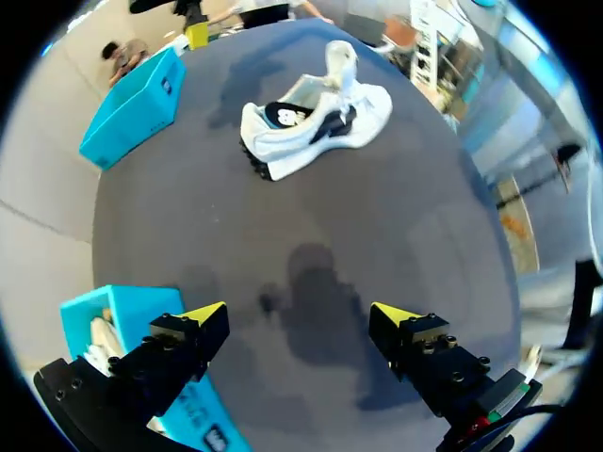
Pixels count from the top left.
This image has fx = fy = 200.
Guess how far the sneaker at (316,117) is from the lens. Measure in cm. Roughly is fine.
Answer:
The sneaker at (316,117) sits about 23 centimeters away.
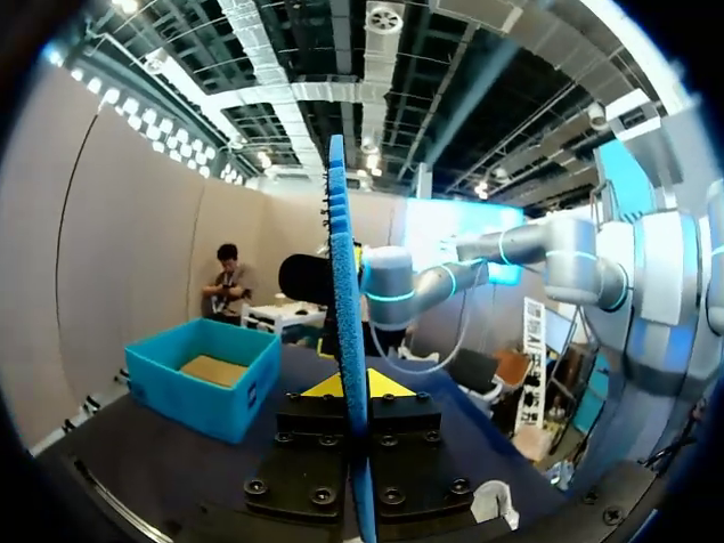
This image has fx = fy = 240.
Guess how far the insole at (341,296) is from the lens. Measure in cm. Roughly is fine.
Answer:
The insole at (341,296) sits about 8 centimeters away.
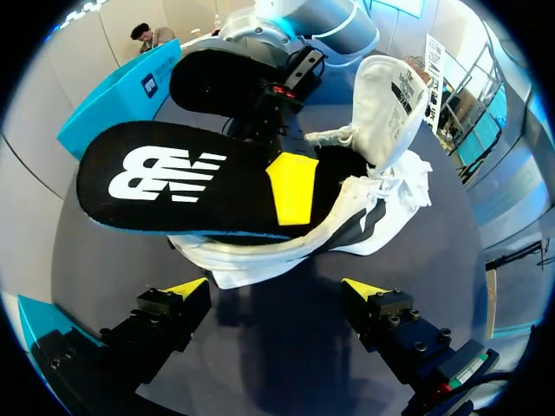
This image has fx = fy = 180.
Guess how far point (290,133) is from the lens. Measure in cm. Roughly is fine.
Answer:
Point (290,133) sits about 10 centimeters away.
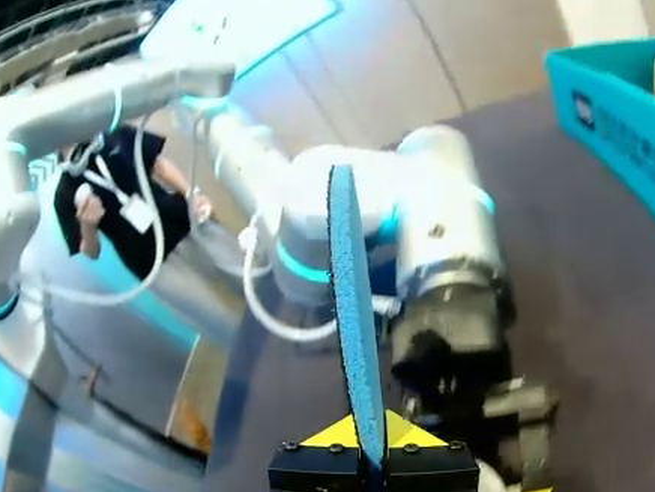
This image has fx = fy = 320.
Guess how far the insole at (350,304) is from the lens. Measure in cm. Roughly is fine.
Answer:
The insole at (350,304) sits about 8 centimeters away.
